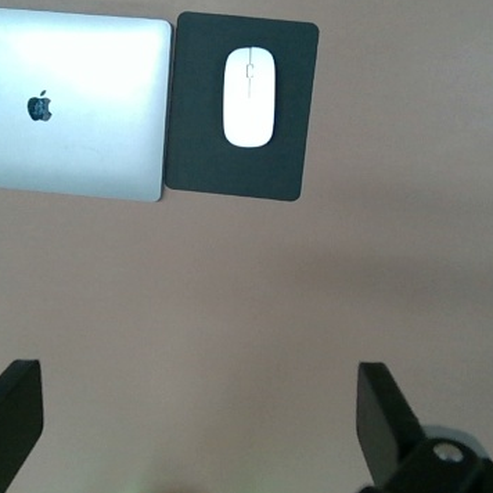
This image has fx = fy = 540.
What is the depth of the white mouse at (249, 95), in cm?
61.6
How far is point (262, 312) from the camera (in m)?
0.67
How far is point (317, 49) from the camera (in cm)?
61.7
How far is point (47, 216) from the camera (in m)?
0.66
